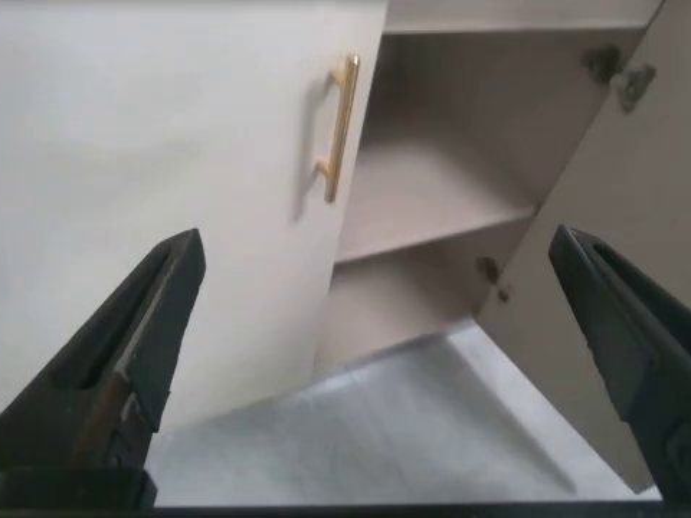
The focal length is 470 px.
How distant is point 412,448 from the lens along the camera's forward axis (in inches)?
34.51

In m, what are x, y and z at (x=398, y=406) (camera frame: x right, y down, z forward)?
(0.104, 0.291, 0.918)

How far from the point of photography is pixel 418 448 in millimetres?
879

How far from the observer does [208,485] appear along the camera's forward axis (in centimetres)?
76.5

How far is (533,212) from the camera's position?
763 millimetres

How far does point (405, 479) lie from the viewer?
84.0 centimetres

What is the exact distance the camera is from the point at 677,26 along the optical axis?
524 mm

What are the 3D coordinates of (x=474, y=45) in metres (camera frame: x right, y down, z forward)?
(0.218, -0.363, 0.791)

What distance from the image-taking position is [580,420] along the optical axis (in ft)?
2.636

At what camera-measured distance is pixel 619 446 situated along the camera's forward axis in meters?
0.752

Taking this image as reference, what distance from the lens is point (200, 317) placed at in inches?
21.24

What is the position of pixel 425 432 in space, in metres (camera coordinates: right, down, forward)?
(0.155, 0.336, 0.900)
